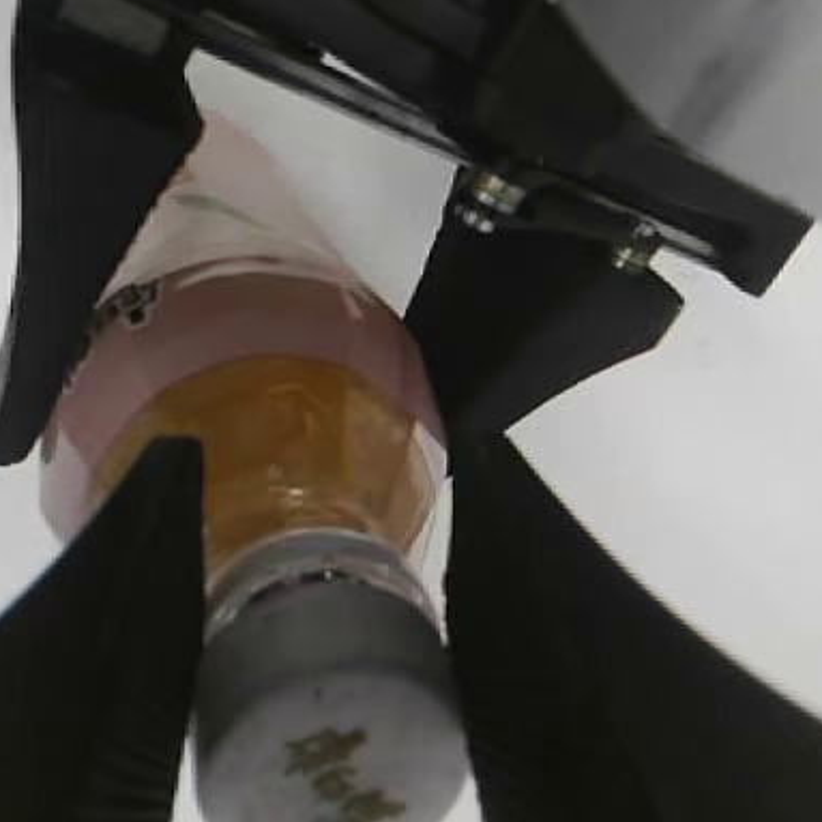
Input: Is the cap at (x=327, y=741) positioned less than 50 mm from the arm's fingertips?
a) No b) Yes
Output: b
